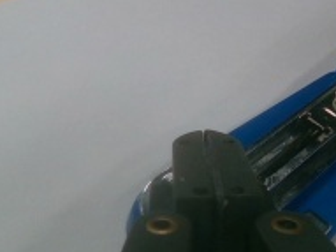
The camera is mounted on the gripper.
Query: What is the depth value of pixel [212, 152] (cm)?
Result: 9.8 cm
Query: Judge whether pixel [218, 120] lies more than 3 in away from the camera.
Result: yes
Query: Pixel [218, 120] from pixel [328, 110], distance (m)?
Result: 0.052 m
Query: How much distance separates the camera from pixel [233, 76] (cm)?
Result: 20.2 cm
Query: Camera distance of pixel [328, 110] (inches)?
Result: 5.5 in
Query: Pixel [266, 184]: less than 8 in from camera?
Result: yes
